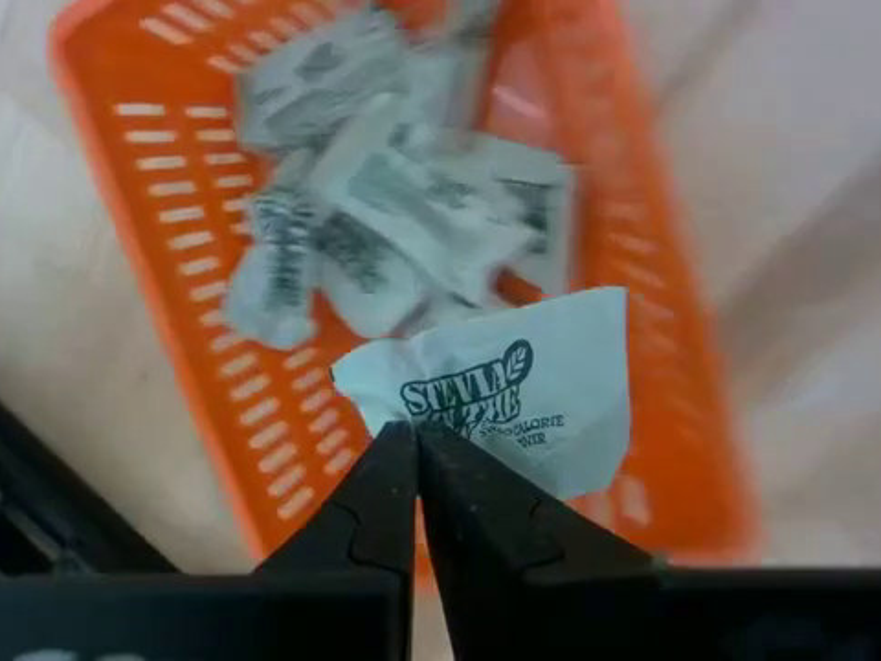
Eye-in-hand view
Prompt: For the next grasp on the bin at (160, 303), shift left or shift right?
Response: left

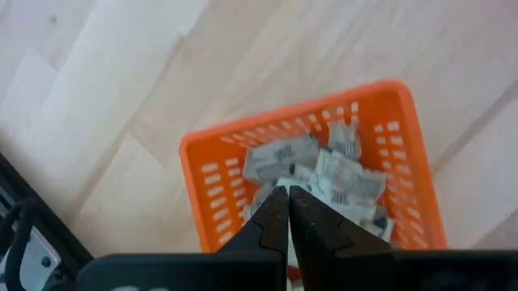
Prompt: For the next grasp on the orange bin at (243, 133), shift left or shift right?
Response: left

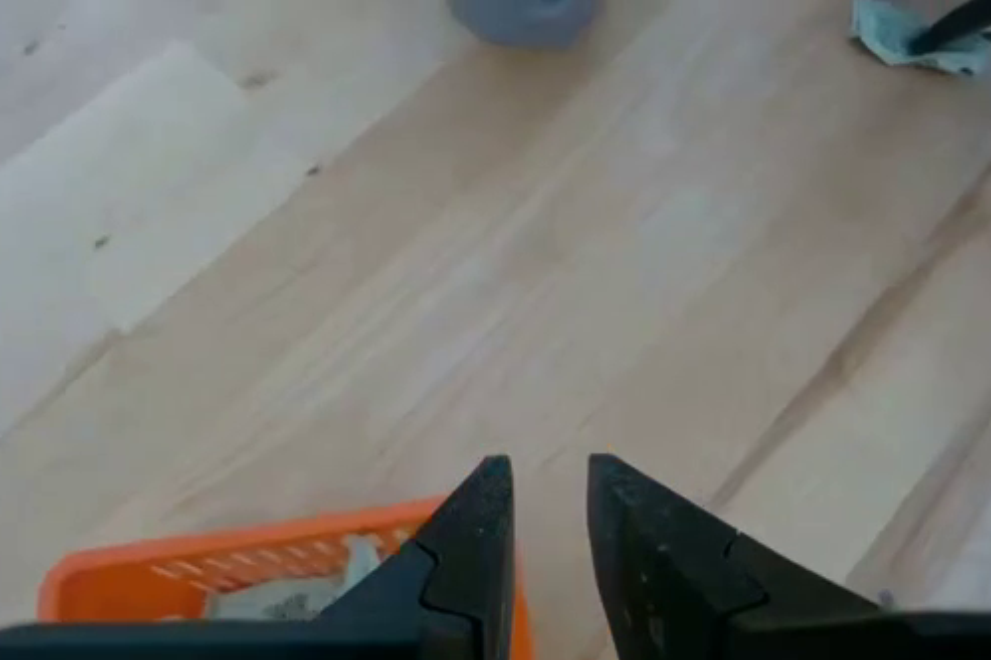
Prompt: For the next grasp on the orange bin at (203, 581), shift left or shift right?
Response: left

